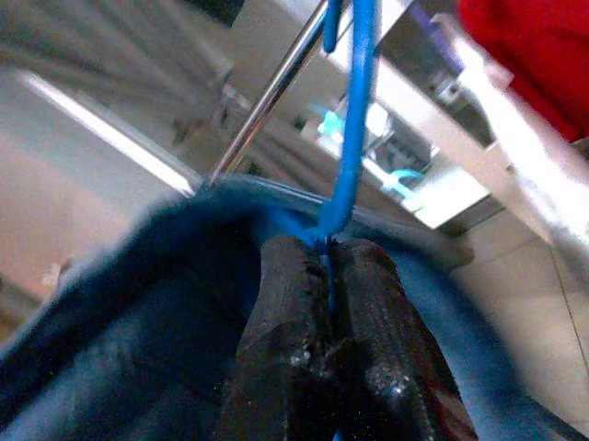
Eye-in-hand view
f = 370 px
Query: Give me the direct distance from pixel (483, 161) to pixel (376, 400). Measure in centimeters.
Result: Just about 85.0 cm.
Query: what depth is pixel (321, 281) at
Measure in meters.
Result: Somewhere near 0.070 m.
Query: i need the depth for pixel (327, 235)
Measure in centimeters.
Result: It's about 9.3 cm away.
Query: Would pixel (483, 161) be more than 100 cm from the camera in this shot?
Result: Nope.
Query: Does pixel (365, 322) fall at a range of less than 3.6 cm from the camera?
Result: Nope.
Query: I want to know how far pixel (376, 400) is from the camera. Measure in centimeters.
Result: Roughly 5.6 cm from the viewpoint.
